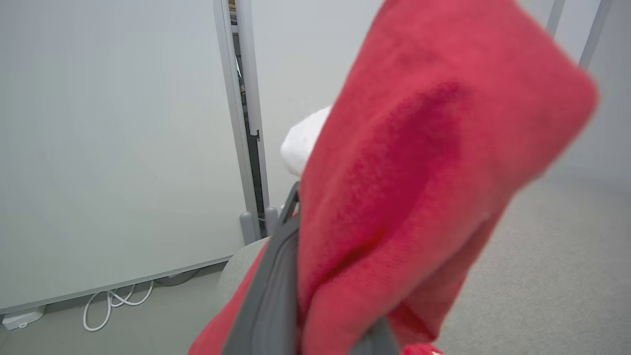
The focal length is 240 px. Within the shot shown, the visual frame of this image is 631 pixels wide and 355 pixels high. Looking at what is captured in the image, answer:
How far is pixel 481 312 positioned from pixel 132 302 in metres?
0.940

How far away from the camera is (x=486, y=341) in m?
0.296

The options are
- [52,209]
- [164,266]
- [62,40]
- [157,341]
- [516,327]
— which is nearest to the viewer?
[516,327]

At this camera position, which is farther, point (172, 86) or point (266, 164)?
point (266, 164)

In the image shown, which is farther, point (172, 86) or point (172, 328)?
point (172, 328)

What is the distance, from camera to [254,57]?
585 millimetres

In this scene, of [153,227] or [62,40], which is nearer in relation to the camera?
[62,40]

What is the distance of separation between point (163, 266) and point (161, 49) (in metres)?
0.630

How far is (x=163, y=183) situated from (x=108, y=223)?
0.188 metres

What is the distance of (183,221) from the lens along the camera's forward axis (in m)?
0.709

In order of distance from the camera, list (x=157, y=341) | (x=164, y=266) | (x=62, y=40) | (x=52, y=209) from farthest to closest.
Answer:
(x=164, y=266) > (x=157, y=341) > (x=52, y=209) > (x=62, y=40)

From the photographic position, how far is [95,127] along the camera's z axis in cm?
53.3

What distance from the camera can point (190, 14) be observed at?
1.664 ft

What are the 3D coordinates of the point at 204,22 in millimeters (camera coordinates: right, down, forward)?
(-241, -340, 523)

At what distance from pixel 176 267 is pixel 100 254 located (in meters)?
0.211

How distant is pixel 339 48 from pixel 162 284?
0.938 metres

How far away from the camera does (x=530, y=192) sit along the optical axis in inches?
24.28

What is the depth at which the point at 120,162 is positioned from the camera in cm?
58.2

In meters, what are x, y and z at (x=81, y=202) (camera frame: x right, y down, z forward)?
(-0.592, 0.070, 0.588)

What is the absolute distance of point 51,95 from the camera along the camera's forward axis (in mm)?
479

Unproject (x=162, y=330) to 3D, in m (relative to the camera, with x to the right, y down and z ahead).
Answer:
(-0.436, 0.448, 0.673)

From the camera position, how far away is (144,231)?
0.679 metres

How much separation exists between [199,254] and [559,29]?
149.3 cm
